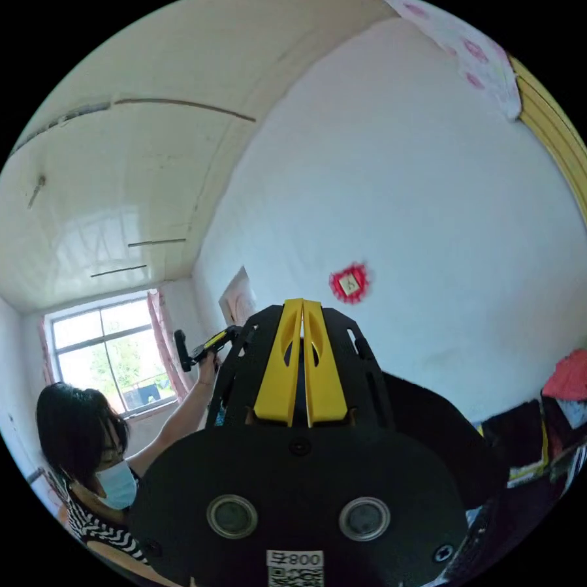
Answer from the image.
the point at (151, 207) distance from viewpoint (cm)	170
the point at (161, 365) depth from viewpoint (cm)	279
the point at (230, 160) distance from viewpoint (cm)	164
